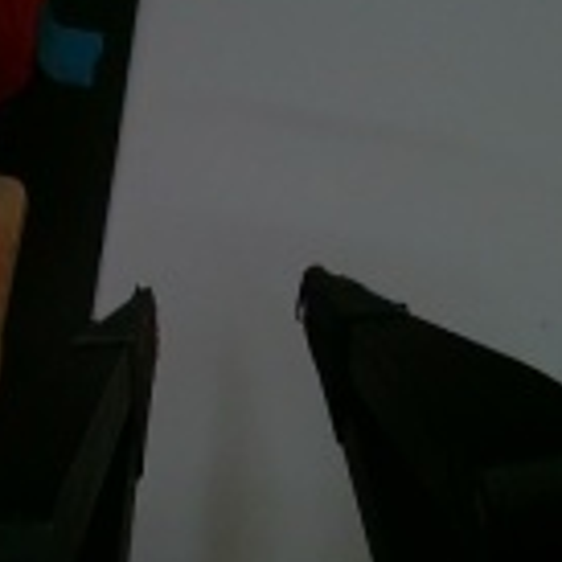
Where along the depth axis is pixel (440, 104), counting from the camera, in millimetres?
290

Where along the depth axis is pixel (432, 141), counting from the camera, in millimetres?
282

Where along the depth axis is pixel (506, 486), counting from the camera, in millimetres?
76

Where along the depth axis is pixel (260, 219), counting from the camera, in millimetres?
254

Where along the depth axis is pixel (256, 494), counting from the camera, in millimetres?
220

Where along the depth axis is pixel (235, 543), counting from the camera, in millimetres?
214

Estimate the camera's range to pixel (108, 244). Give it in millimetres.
238

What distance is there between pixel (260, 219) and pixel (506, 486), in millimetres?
185

